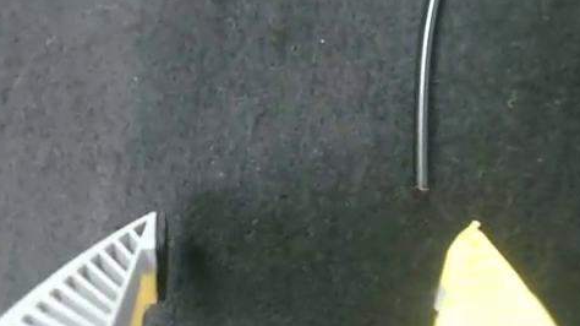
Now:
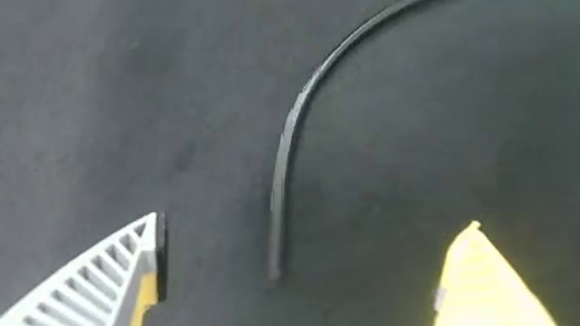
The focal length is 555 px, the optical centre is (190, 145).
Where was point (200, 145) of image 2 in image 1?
[307, 5]
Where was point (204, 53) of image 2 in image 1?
out of view
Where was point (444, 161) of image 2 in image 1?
out of view
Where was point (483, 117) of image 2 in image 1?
out of view
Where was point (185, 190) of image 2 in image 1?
[288, 67]
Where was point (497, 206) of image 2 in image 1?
out of view
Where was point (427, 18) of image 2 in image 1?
out of view
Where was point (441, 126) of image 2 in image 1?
out of view
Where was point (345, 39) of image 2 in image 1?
out of view
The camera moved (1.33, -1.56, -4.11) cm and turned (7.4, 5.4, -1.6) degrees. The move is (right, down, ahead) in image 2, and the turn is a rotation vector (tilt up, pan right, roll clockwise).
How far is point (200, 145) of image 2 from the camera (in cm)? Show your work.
Match in image 1: (307, 5)
Lens distortion: small
Without the rotation = (307, 5) rotated by (-7.4, -5.4, 1.6) degrees = (254, 83)
Parallax in y = 83 − 145 = -62 px
Pixels from centre = 83 − 145 = -62 px
Depth = (focal length × move down − pixels from centre × move ahead) ÷ parallax = (555 × (-1.56) − (-62) × (-4.11)) ÷ (-62) = (-865.8 − 254.82) ÷ (-62) = -1120.62 ÷ (-62) = 18.1 cm
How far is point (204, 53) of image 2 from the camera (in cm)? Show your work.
Match in image 1: out of view, so can't triangulate
Depth by eye ≈ 18.8 cm
